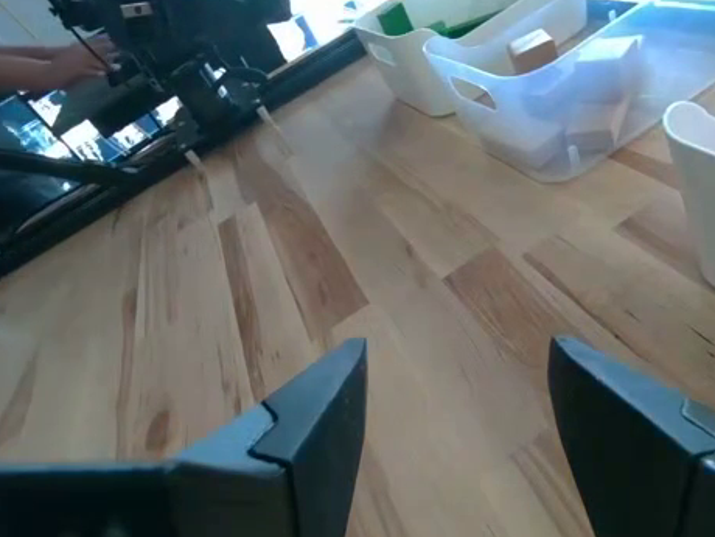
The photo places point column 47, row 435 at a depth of 382 mm.
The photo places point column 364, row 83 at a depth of 616 mm.
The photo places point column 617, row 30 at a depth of 258 mm.
